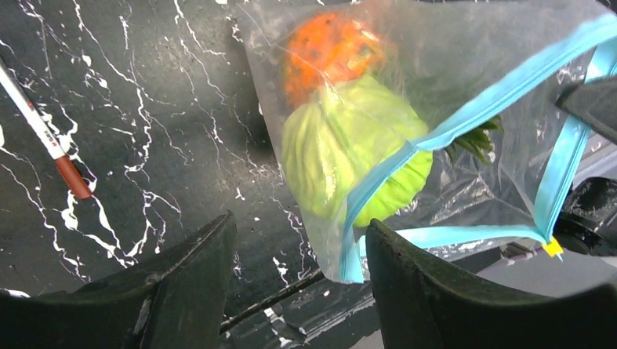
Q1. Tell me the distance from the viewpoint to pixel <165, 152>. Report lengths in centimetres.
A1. Around 32.9cm

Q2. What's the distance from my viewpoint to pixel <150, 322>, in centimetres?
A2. Around 6.9cm

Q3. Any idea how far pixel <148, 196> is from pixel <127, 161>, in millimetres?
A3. Around 39mm

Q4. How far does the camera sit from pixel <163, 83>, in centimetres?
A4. Around 31.4cm

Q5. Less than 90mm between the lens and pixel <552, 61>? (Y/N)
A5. N

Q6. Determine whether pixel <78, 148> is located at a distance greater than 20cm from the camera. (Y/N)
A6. Y

